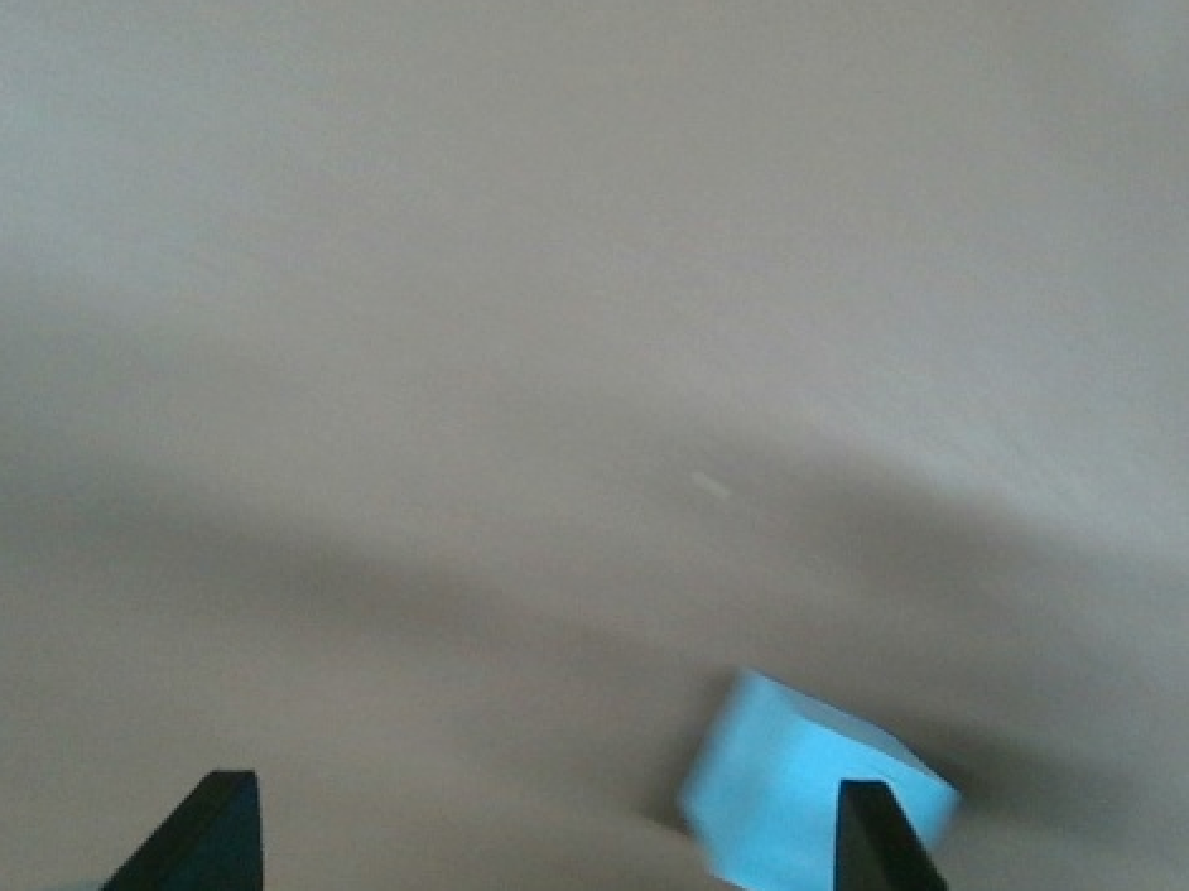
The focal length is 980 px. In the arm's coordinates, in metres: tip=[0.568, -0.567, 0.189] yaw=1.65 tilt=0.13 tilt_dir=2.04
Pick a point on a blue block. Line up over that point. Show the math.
Blue block: at (781, 750)
Going straight down, the gripper lands at: (520, 619)
Offset right in the picture ≈ 0.080 m
Offset up in the picture ≈ -0.035 m
Picture right, in the arm's axes = (cos(yaw), sin(yaw)) = (cos(1.65), sin(1.65)) = (-0.079, 0.997)
Picture up, in the arm's axes = (-sin(yaw), cos(yaw)) = (-0.997, -0.079)
Move = offset right × picture right + offset up × picture up = 0.080 × (-0.079, 0.997) + (-0.035) × (-0.997, -0.079) = (0.029, 0.083) m
Target = tip + move = (0.568, -0.567) + (0.029, 0.083) = (0.597, -0.484) m
Length of the move = √(0.029² + 0.083²) = 0.088 m
Already lined up (within 0.02 m)? 0.088 ≥ 0.02, so no
